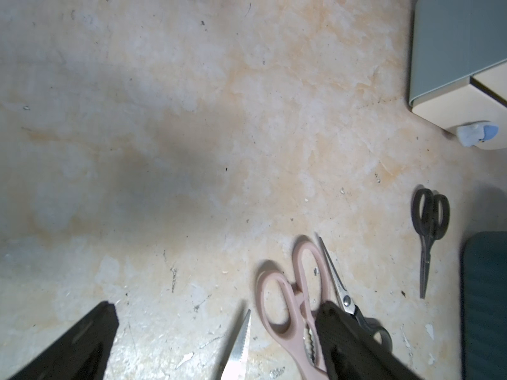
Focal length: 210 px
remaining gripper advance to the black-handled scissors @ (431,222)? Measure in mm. 144 millimetres ahead.
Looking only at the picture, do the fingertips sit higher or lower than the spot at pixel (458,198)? In the picture, the fingertips appear lower than the spot at pixel (458,198).
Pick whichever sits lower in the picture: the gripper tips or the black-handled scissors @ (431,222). In the picture, the gripper tips appear lower than the black-handled scissors @ (431,222).
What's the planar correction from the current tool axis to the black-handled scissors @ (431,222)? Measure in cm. Aligning the claw with the black-handled scissors @ (431,222) in the gripper's frame takes 24.6 centimetres to the right and 5.7 centimetres down.
